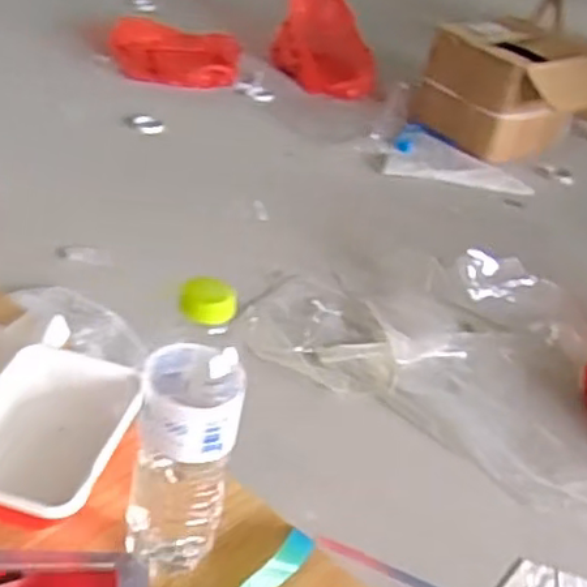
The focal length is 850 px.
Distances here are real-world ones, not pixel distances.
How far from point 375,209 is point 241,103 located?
0.732 meters

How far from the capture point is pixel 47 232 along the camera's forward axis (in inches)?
78.04

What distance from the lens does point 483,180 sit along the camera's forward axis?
2.431 meters

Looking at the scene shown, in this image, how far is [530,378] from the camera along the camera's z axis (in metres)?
1.755

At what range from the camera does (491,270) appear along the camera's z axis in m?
1.901

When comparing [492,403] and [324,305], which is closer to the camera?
[492,403]

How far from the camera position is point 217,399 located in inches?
20.45

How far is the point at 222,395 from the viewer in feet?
1.705

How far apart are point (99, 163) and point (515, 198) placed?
112.7 centimetres

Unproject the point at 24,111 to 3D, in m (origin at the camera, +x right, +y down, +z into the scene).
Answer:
(-0.762, -0.514, 2.403)

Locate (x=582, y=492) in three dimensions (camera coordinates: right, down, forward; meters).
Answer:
(0.506, 0.349, 1.487)

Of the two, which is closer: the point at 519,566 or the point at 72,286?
the point at 519,566

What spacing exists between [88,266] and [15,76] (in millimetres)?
1091

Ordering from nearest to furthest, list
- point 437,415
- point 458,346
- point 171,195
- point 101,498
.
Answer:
point 101,498
point 437,415
point 458,346
point 171,195

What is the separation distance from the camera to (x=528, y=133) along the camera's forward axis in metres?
2.642

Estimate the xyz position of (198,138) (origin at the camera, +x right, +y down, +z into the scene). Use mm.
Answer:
(-278, -452, 2508)

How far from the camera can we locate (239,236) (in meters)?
2.086

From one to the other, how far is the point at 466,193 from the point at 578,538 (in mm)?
1135

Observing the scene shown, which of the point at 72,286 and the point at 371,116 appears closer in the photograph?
the point at 72,286

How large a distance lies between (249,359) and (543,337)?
666 mm

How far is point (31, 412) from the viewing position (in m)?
0.673

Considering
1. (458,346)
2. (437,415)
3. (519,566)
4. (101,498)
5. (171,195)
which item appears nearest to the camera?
(101,498)

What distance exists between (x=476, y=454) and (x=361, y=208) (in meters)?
0.902
